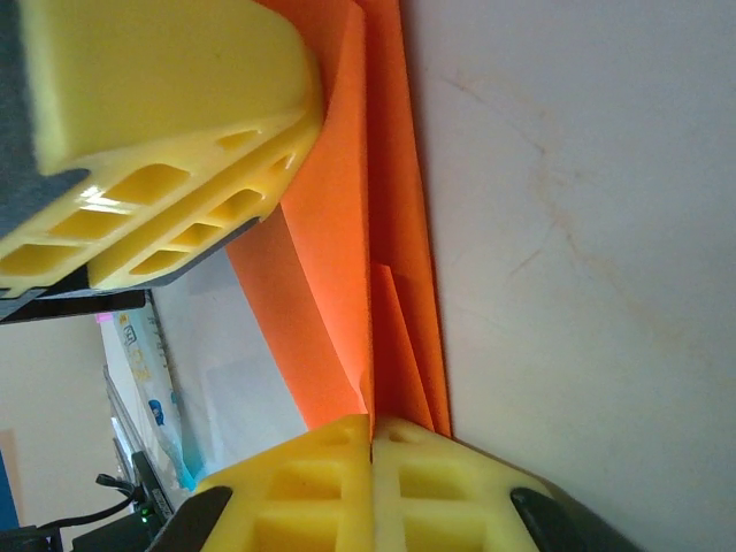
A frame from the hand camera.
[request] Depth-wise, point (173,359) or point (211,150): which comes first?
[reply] Point (211,150) sits closer.
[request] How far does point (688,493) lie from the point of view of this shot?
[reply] About 5.2 cm.
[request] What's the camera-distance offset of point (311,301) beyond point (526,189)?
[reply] The gap is 5.1 cm.
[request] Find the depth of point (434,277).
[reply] Its depth is about 7.9 cm.
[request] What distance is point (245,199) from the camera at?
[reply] It's about 9.6 cm away.
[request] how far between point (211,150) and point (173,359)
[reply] Somewhere around 22.1 cm.
